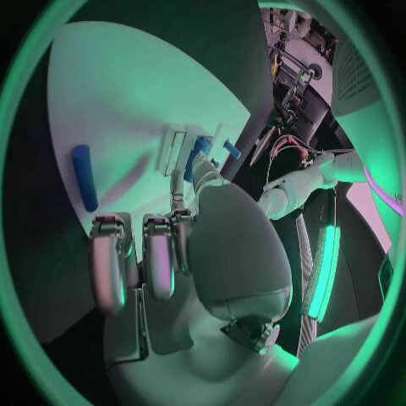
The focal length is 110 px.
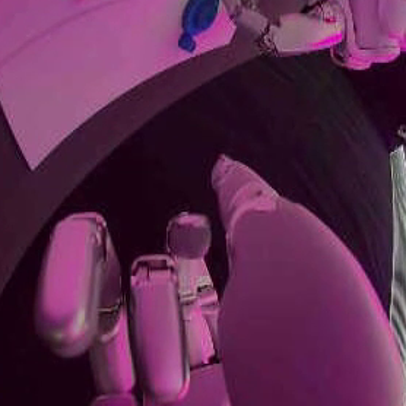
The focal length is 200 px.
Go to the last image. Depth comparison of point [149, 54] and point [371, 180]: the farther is point [371, 180].
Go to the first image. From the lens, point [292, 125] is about 47 cm away.
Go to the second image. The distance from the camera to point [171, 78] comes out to 33 cm.
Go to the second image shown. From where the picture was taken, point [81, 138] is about 24 cm away.
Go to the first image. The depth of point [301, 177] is 33 cm.
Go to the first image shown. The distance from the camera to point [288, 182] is 33 cm.
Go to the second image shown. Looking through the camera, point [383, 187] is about 162 cm away.
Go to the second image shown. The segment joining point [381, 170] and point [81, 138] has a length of 271 cm.
